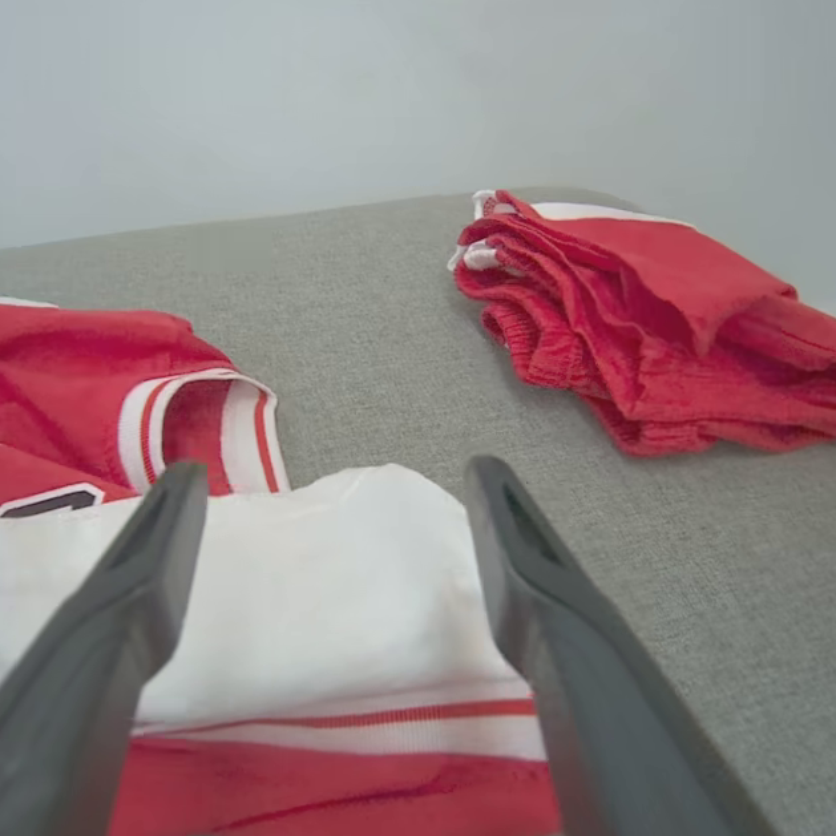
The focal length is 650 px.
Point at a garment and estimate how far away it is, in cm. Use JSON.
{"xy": [642, 320], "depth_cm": 23.6}
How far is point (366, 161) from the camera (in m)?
0.580
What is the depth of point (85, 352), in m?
0.236
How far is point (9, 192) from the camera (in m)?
0.533
